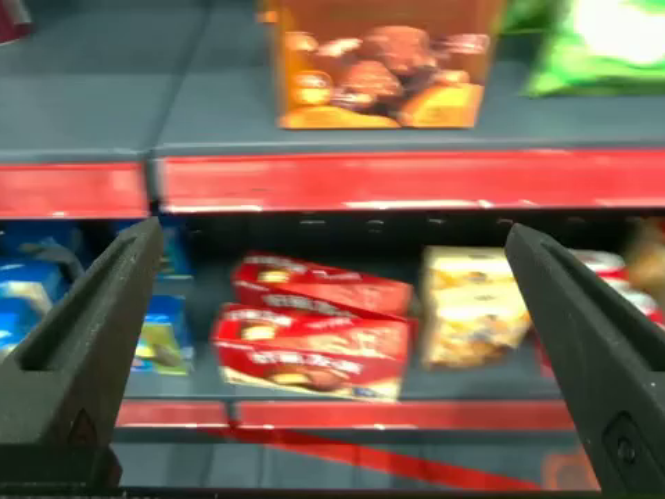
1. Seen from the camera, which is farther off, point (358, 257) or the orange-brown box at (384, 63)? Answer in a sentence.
Of point (358, 257) and the orange-brown box at (384, 63), the camera is farther from point (358, 257).
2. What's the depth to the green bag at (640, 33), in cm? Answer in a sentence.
From where the picture was taken, the green bag at (640, 33) is about 35.1cm away.
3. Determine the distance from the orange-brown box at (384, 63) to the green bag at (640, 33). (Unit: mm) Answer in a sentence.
From the orange-brown box at (384, 63) to the green bag at (640, 33) it is 206mm.
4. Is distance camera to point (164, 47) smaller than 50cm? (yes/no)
yes
